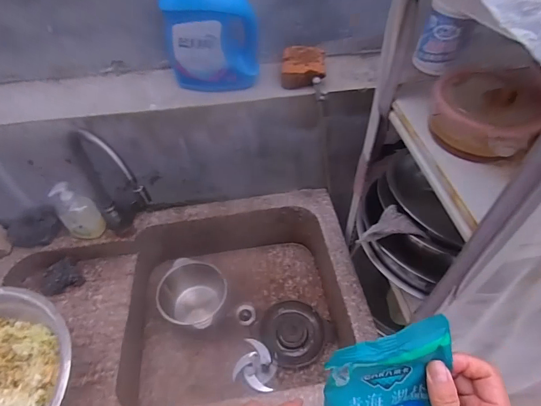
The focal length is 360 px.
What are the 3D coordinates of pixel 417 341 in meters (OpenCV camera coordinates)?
(0.124, 0.117, 0.302)

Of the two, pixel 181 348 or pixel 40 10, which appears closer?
pixel 40 10

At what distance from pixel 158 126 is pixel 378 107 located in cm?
47.7

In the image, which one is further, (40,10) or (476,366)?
(40,10)

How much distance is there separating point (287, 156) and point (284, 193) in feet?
0.43

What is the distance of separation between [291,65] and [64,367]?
0.73m

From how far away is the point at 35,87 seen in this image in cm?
80.3

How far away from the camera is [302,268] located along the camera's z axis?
1078mm

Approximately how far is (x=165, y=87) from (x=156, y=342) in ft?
2.14

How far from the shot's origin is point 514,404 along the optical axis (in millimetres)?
1279

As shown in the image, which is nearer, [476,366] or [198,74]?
[476,366]

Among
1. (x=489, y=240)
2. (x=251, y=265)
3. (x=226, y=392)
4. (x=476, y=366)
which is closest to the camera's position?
(x=476, y=366)

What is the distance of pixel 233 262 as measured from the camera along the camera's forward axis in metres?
1.09

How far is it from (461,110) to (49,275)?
0.97m

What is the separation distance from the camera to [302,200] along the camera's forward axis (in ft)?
3.32

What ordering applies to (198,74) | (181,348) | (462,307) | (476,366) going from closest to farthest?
(476,366) → (462,307) → (198,74) → (181,348)

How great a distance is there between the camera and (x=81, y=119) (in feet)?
2.50

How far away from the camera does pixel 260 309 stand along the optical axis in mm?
1000

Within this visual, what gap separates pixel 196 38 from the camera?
69.4cm

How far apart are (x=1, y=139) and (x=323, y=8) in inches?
30.21

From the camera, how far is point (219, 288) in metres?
1.01

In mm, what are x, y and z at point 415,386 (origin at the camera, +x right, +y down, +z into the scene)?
(132, 167, 325)

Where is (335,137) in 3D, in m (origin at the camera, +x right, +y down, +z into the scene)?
(0.173, -0.174, 0.958)
